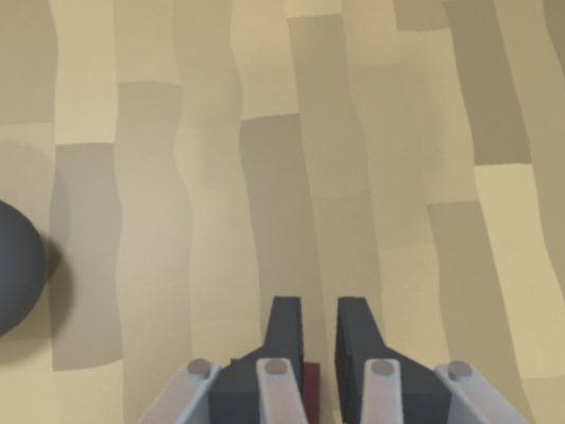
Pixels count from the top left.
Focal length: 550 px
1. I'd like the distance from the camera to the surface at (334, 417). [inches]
9.1in.
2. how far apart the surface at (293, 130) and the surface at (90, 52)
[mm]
Roughly 104mm.
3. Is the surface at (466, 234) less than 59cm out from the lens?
Yes
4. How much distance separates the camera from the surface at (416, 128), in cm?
Close to 26.8cm.
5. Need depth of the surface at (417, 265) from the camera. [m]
Roughly 0.251m.
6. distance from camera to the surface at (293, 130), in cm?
Maybe 26.1cm.
